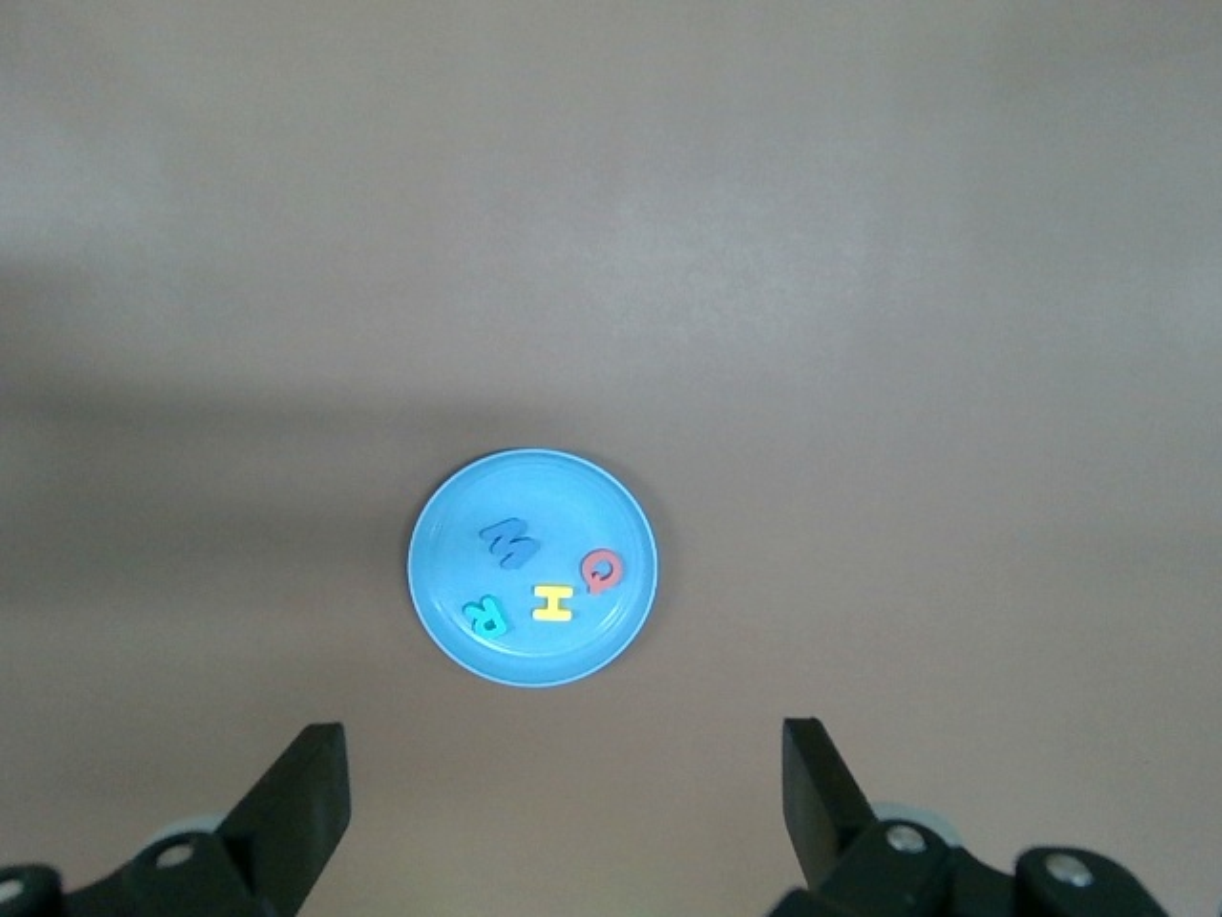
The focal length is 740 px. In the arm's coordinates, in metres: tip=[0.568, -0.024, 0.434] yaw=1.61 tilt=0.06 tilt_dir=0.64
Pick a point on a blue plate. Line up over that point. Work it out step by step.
Blue plate: at (531, 554)
Where the gripper would land: (578, 446)
Offset right in the image ≈ -0.039 m
Offset up in the image ≈ -0.088 m
Image right, in the arm's axes = (cos(yaw), sin(yaw)) = (cos(1.61), sin(1.61)) = (-0.039, 0.999)
Image up, in the arm's axes = (-sin(yaw), cos(yaw)) = (-0.999, -0.039)
Move = offset right × image right + offset up × image up = -0.039 × (-0.039, 0.999) + (-0.088) × (-0.999, -0.039) = (0.089, -0.036) m
New position = tip + move = (0.568, -0.024) + (0.089, -0.036) = (0.657, -0.060) m
Distance to move = √(0.089² + (-0.036)²) = 0.096 m
Already lined up (within 0.02 m)? 0.096 ≥ 0.02, so no
